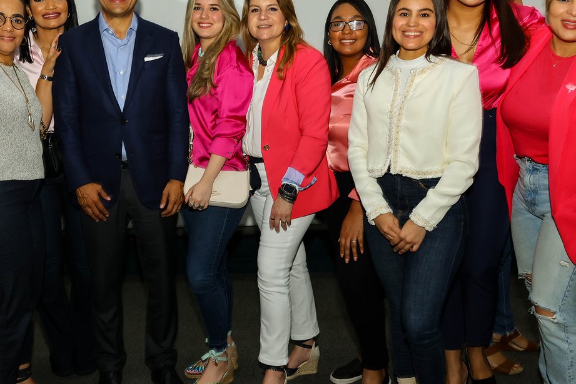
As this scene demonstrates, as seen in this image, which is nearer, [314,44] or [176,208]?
[176,208]

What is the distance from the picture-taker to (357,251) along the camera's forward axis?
267 cm

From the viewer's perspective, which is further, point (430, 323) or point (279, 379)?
point (279, 379)

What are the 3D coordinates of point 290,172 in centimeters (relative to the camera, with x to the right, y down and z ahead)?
(1, -8, 259)

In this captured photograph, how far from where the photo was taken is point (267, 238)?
271 centimetres

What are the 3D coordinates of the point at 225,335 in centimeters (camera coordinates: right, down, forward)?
(-29, 65, 301)

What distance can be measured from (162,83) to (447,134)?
1160mm

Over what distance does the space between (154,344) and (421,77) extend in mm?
1634

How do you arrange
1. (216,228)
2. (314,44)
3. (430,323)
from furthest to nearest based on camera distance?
1. (314,44)
2. (216,228)
3. (430,323)

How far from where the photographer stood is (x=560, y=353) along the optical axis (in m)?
2.45

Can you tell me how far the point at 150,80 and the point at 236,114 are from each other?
1.25ft

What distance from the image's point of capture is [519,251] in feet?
8.50

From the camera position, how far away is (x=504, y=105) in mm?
2484

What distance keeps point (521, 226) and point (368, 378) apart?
0.89m

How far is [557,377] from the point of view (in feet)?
8.20

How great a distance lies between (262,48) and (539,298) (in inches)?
55.1

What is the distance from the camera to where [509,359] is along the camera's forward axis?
132 inches

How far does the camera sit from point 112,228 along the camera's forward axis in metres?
2.72

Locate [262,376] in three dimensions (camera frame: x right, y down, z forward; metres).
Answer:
(-0.12, 0.87, 3.17)

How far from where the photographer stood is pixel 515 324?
3693mm

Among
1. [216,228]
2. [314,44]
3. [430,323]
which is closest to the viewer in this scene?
[430,323]

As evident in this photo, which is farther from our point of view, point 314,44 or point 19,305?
point 314,44

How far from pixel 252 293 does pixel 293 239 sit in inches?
69.3
